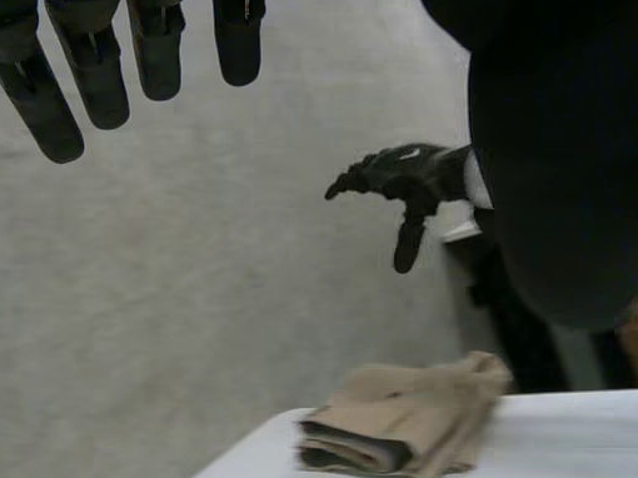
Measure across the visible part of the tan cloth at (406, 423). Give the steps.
True size ~ 23.1 cm
Edge pixels: (304, 436), (490, 414)
Size in the image = sqrt((490 - 304)**2 + (436 - 414)**2) = 187 px
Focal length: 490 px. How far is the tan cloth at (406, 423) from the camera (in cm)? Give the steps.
Depth = focal length * true size / size in the image = 490 * 23.1 / 187 = 60.5 cm
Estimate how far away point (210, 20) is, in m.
1.096
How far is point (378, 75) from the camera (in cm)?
160.2
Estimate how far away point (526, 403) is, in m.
0.633
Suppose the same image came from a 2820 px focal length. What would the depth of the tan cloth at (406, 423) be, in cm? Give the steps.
Depth = focal length * true size / size in the image = 2820 * 23.1 / 187 = 348.4 cm
